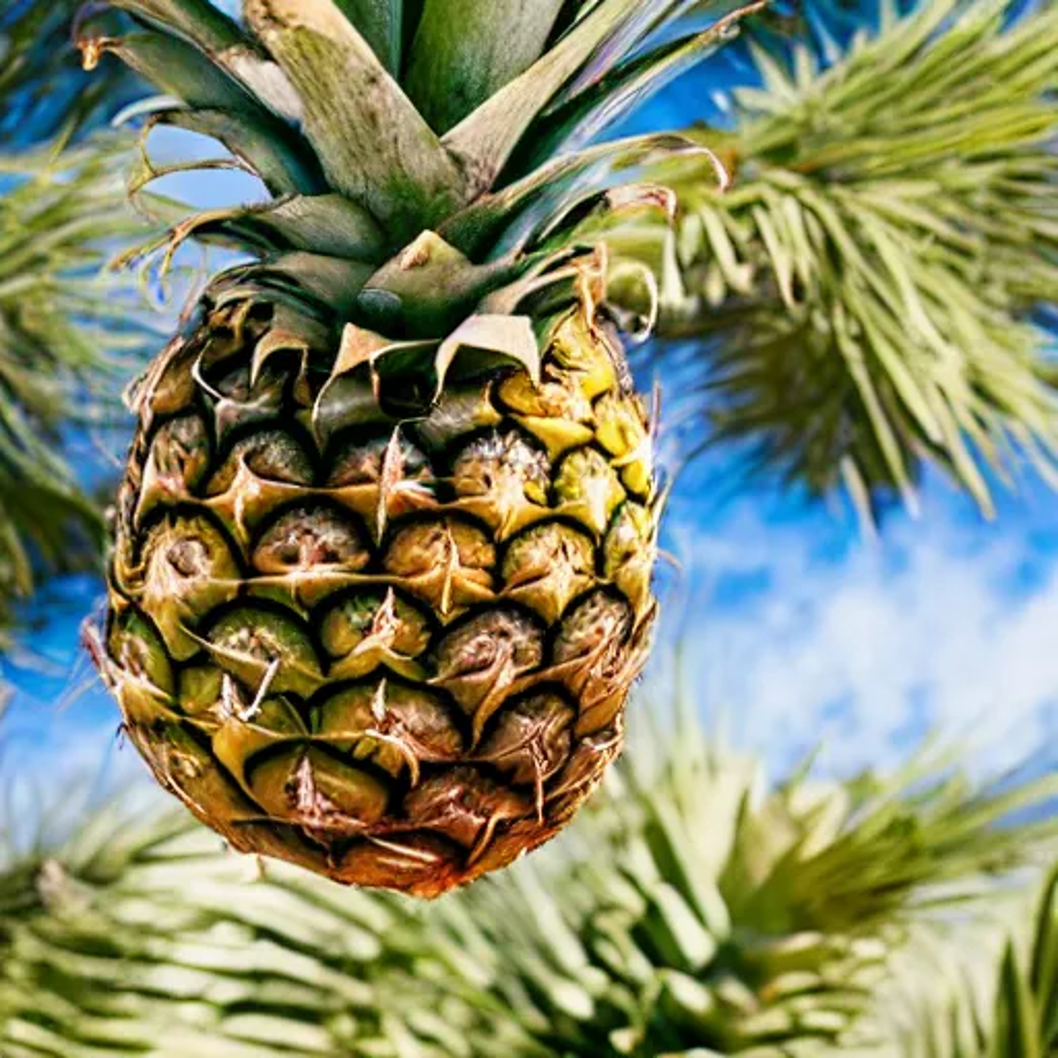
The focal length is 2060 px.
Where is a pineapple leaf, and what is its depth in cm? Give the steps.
Position in the image: (554, 191)
Edges: (449, 240), (685, 137)
Size in the image = √((685 − 449)² + (240 − 137)²) = 257 px
Real size ≈ 6.2 cm
Distance from the camera = focal length × real size ÷ size in the image = 2060 × 6.2 ÷ 257 = 49.7 cm
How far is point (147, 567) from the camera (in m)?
0.488
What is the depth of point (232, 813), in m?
0.498
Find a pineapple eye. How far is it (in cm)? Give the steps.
Position in the image: (310, 542)
Edges: (255, 548), (362, 538)
Size in the image = √((362 − 255)² + (548 − 538)²) = 107 px
Real size ≈ 2.5 cm
Distance from the camera = focal length × real size ÷ size in the image = 2060 × 2.5 ÷ 107 = 48.1 cm
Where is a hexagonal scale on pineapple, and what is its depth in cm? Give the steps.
Position in the image: (389, 726)
Edges: (313, 713), (461, 740)
Size in the image = √((461 − 313)² + (740 − 713)²) = 150 px
Real size ≈ 3.5 cm
Distance from the camera = focal length × real size ÷ size in the image = 2060 × 3.5 ÷ 150 = 48.1 cm
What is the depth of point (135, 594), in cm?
49.2
